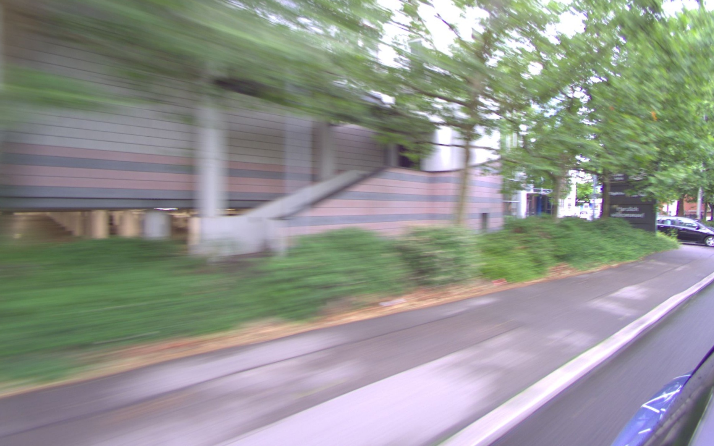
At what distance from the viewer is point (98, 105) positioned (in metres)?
3.00

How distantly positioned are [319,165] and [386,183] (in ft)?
9.60

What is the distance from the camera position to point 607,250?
1203 cm

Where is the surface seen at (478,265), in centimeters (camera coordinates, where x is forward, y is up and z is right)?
(692, -74, 220)

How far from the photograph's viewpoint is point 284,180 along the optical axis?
14.1 metres

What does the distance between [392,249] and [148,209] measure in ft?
27.0

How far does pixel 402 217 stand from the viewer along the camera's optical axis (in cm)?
1464

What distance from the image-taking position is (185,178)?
38.6 feet

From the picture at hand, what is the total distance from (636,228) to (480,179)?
21.2 feet

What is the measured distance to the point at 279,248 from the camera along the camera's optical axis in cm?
507

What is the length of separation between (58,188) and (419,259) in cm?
946

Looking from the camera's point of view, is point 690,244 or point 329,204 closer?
point 329,204

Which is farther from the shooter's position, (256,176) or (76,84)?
(256,176)

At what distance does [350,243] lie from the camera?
20.2ft

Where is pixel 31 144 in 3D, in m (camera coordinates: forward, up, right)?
(9.29, 1.88, -8.11)

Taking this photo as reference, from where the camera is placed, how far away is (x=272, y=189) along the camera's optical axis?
13.8 meters

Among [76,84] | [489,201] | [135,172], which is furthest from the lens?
[489,201]

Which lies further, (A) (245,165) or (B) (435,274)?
(A) (245,165)

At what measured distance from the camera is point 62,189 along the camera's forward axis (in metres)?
9.73

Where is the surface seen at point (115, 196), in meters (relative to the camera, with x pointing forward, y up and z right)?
(10.56, 0.73, -6.79)

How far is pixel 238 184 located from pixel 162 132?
2792 mm

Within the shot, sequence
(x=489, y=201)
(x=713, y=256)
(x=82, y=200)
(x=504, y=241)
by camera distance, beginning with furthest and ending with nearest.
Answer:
(x=489, y=201), (x=713, y=256), (x=82, y=200), (x=504, y=241)

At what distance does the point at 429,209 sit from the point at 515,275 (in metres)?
8.37
